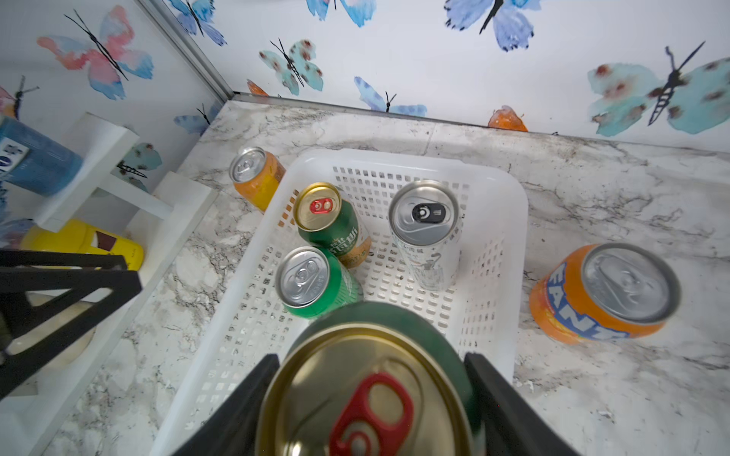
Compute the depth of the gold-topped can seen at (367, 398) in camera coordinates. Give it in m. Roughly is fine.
Roughly 0.07 m
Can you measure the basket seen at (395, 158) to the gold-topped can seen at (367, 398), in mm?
Roughly 249 mm
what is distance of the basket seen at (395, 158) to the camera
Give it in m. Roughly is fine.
Roughly 0.28 m
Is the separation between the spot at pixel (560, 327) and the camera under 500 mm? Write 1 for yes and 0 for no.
1
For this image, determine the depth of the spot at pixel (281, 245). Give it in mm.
Roughly 289 mm
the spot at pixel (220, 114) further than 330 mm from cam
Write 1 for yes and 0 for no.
1
